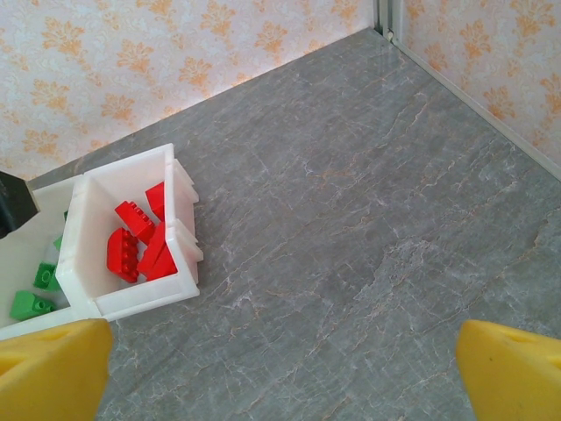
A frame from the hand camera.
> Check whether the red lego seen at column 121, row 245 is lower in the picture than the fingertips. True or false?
False.
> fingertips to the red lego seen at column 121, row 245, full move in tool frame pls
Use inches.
In the end effector's own frame, reaching the red lego seen at column 121, row 245 takes a move of 7.5 in left, 5.6 in down and 10.7 in forward.
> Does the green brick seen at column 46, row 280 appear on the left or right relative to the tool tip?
For the green brick seen at column 46, row 280, it's left.
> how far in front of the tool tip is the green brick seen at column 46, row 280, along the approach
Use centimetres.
26.7 cm more.
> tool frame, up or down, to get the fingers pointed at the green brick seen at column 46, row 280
In the tool frame, the vertical direction toward the green brick seen at column 46, row 280 is down.
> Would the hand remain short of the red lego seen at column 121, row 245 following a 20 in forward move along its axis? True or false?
false
